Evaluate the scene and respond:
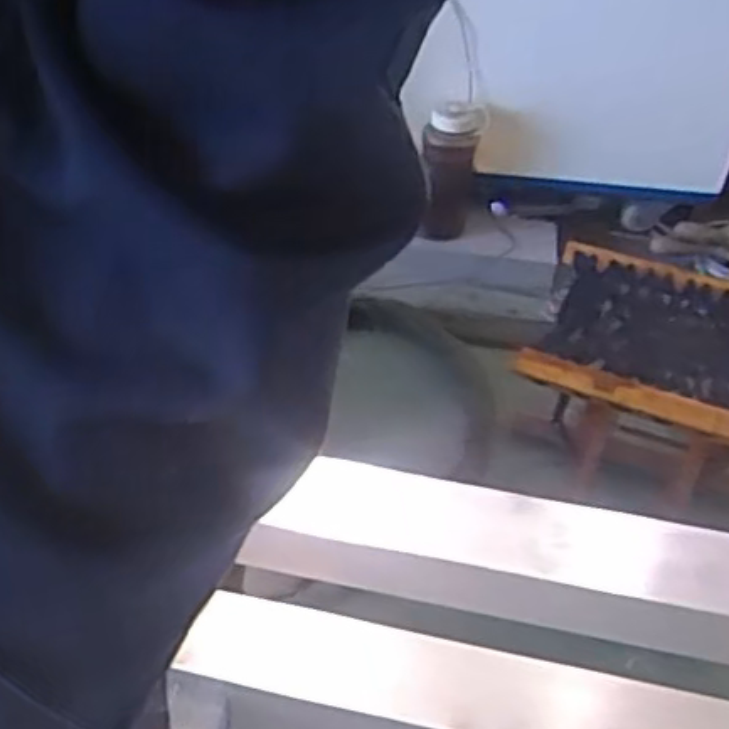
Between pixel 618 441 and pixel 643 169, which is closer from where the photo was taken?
pixel 618 441

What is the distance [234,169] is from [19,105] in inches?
3.31

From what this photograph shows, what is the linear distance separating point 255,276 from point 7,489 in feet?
0.292

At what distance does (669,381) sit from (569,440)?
21.7 cm

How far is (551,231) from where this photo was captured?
59.51 inches

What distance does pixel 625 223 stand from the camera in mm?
1581

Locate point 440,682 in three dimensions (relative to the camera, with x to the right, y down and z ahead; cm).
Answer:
(3.4, 14.8, 44.6)

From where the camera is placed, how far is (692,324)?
101.6cm

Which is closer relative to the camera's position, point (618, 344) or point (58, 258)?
point (58, 258)

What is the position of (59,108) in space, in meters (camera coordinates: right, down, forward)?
(-0.078, -0.064, 0.245)

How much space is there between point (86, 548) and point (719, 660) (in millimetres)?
392

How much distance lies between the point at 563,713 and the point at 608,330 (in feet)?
2.084

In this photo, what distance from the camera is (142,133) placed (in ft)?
0.773

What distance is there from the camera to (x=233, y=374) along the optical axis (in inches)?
9.74

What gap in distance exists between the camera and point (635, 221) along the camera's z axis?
5.143 ft

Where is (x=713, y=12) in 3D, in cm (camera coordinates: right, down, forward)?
(43.7, -44.5, 136.9)

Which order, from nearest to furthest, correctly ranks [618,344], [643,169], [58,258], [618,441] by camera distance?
[58,258], [618,344], [618,441], [643,169]

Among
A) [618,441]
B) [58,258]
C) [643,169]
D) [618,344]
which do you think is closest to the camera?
[58,258]

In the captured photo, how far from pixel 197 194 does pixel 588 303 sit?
85.9 cm

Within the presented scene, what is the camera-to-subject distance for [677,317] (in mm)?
1021

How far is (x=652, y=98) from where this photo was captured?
1.417 m

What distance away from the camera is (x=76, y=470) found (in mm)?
254
